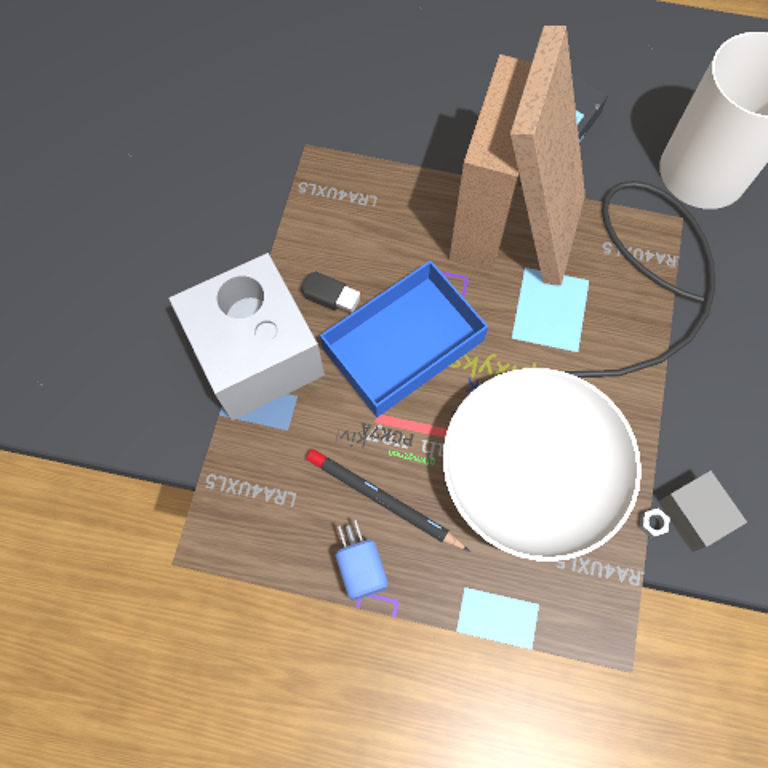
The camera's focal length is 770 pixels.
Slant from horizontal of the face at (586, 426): 43 deg
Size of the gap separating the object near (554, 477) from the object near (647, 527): 2.8 cm
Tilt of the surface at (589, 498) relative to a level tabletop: 34 deg
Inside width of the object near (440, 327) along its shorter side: 7.3 cm
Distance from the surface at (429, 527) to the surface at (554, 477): 10.8 cm
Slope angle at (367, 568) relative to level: 2 deg
